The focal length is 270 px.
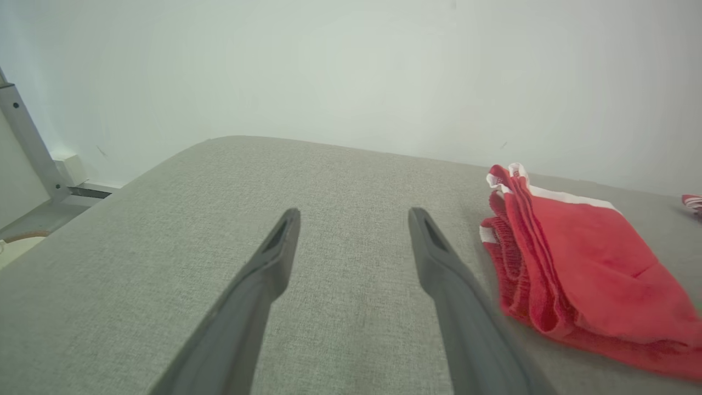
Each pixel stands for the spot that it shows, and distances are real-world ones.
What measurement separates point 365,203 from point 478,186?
0.176 meters

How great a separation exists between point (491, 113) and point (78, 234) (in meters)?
0.697

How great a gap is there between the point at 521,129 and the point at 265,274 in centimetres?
67.0

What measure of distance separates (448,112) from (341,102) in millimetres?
235

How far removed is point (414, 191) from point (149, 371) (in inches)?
11.83

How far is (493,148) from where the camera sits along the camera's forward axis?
60.4 cm

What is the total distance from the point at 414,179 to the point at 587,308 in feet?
0.789

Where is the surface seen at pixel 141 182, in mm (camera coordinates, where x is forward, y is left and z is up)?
(345, 278, 36)

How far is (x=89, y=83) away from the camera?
61.9 centimetres

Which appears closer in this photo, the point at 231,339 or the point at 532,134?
the point at 231,339

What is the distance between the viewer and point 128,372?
0.514ft

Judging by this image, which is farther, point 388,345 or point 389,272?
point 389,272

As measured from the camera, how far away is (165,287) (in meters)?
0.206

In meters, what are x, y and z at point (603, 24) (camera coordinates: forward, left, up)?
(0.462, -0.474, 0.347)

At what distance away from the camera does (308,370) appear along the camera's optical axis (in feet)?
0.558

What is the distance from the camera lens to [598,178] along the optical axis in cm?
61.0

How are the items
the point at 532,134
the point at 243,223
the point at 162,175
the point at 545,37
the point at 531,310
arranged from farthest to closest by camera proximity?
the point at 532,134 > the point at 545,37 > the point at 162,175 > the point at 243,223 > the point at 531,310

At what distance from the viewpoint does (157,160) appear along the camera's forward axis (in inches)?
27.90

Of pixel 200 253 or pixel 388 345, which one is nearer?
pixel 388 345

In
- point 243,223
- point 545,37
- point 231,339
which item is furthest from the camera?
point 545,37

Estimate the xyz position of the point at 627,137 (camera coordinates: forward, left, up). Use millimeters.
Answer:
(558, -614, 158)

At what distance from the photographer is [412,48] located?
0.521m

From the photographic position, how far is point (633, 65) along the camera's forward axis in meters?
0.488
